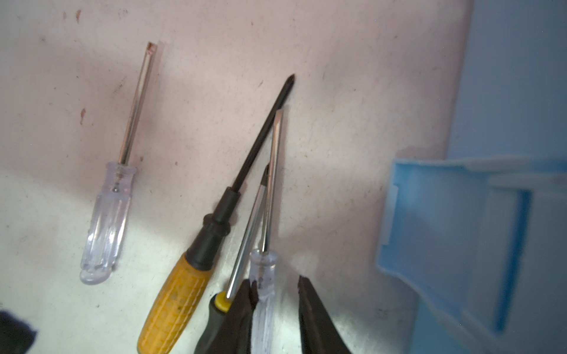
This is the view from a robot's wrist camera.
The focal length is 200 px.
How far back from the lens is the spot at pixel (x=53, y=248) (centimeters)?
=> 14.7
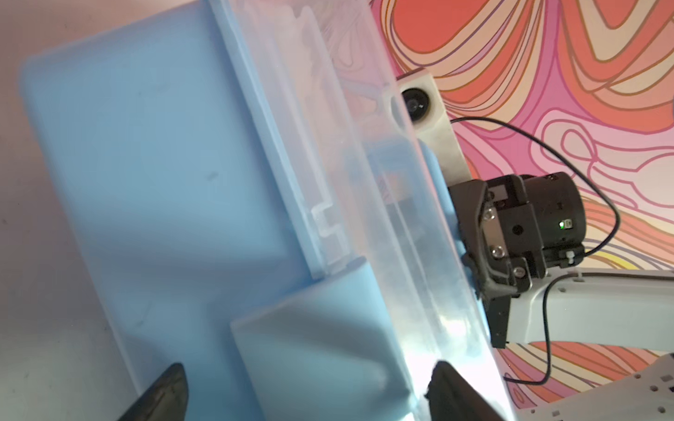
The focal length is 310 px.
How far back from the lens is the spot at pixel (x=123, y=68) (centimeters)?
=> 8.7
